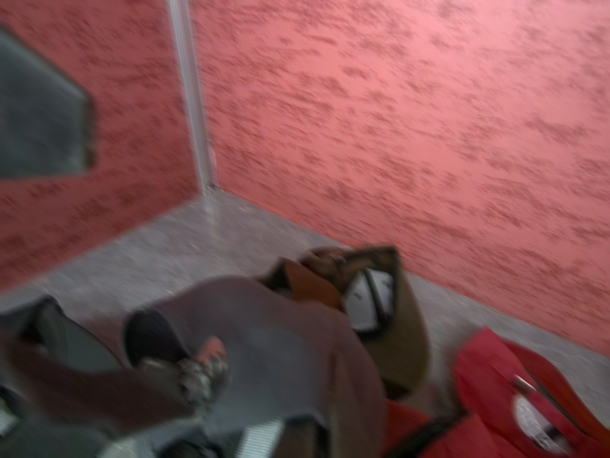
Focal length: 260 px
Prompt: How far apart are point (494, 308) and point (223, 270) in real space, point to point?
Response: Approximately 54.8 centimetres.

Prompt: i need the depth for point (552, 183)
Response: It's roughly 35.2 centimetres from the lens.

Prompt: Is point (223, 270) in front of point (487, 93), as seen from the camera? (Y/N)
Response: N

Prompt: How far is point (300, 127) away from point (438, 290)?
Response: roughly 43.7 centimetres

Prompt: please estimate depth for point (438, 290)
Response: 51.9 centimetres or so.

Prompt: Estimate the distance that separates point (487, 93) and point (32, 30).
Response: 71.3 centimetres

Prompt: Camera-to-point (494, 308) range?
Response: Around 48.6 centimetres.

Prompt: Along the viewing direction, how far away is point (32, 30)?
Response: Looks like 43.9 centimetres.

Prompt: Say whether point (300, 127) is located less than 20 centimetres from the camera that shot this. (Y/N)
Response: N

